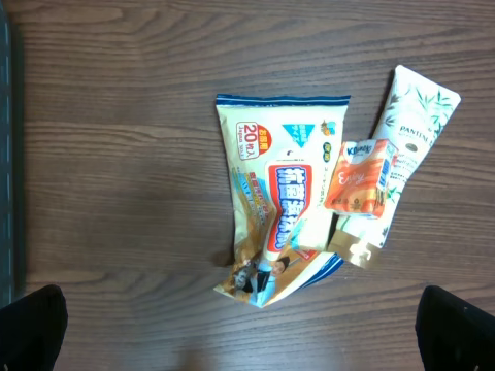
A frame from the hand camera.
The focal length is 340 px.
In this frame rotated by 180 degrees, is the white Pantene tube at (x=421, y=104) to the right or left of the snack pouch at (x=283, y=129)?
Answer: left
Between the claim that the snack pouch at (x=283, y=129) is further left than the white Pantene tube at (x=421, y=104) and the claim that the white Pantene tube at (x=421, y=104) is further left than the snack pouch at (x=283, y=129), which is correct, the second claim or the first claim?
Answer: the first claim
Calling sorted(objects, key=lambda o: o.y) on pixel coordinates with y pointing down, which is last, the orange packet at (x=356, y=196) or the snack pouch at (x=283, y=129)?
Answer: the orange packet
If the gripper swept sideways toward the orange packet at (x=356, y=196), which of its sides, right or left, would the gripper reach last, as seen from the camera?
Answer: right
